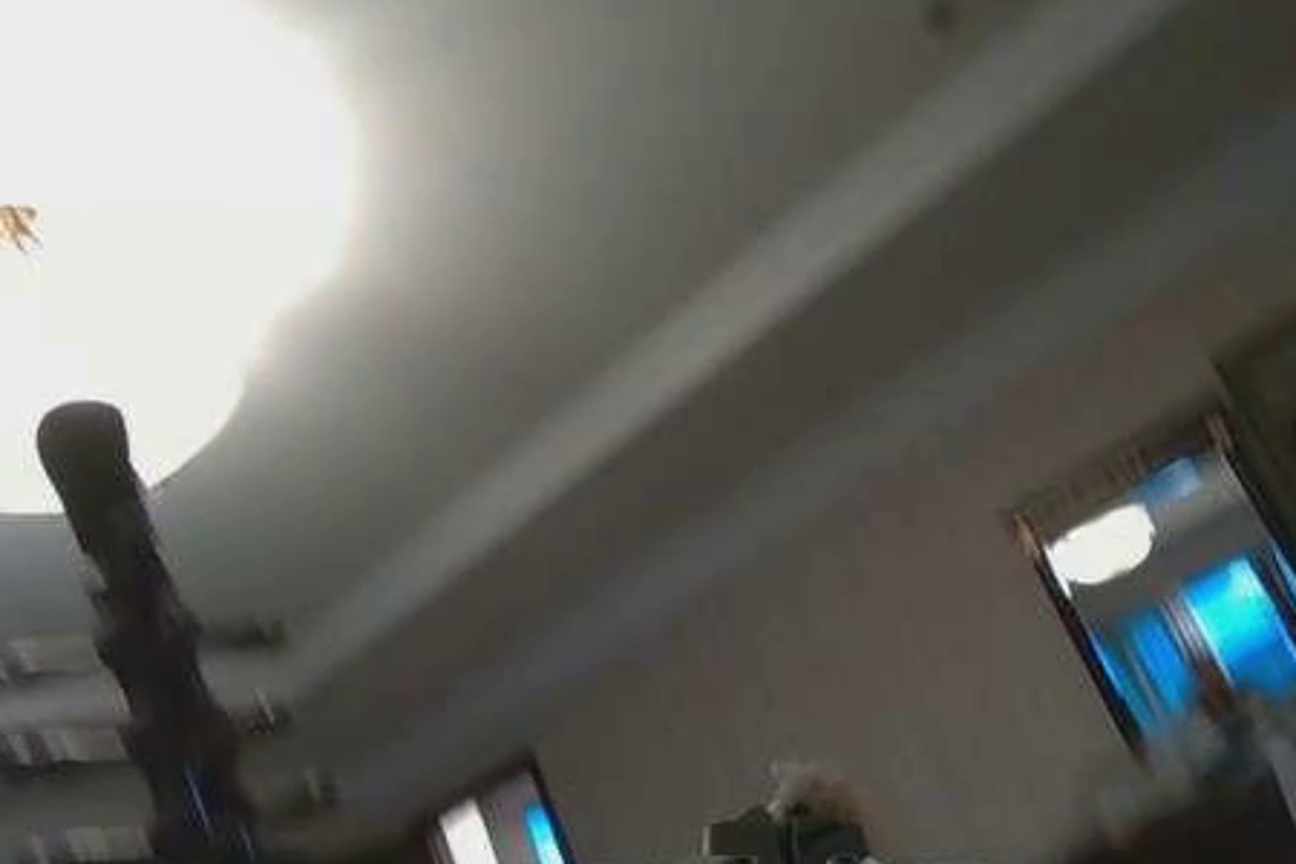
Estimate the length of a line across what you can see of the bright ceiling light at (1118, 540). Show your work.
True size ≈ 31.9 cm
Edge pixels: (1057, 572), (1152, 524)
Size in the image = sqrt((1152 - 1057)^2 + (572 - 524)^2) = 106 px
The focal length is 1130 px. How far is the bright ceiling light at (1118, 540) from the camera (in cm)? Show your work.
Distance from the camera = focal length * true size / size in the image = 1130 * 31.9 / 106 = 340.1 cm
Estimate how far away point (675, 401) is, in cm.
326.1
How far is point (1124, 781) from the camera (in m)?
3.09
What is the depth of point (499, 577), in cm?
395.7
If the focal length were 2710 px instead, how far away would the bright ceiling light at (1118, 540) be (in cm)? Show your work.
Distance from the camera = focal length * true size / size in the image = 2710 * 31.9 / 106 = 815.6 cm
